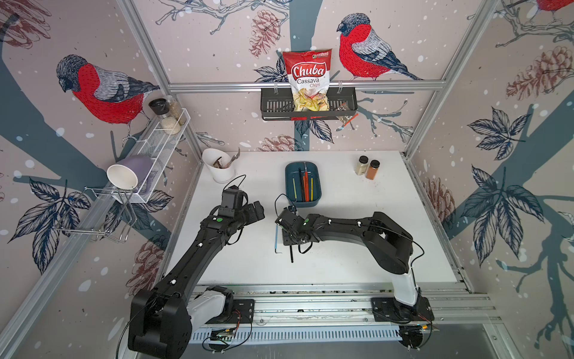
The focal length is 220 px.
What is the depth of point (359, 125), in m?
1.164
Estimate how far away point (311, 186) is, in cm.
108.8
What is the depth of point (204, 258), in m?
0.497
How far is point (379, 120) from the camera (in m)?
1.148
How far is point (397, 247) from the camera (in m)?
0.503
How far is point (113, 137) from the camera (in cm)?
70.3
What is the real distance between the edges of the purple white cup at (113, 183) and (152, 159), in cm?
12.6
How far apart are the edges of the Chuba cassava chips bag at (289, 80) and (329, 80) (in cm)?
15.7
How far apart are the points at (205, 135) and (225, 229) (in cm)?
77.0
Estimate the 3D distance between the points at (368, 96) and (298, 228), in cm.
73.5
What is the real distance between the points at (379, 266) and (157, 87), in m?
1.048
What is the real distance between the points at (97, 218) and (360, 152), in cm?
113.8
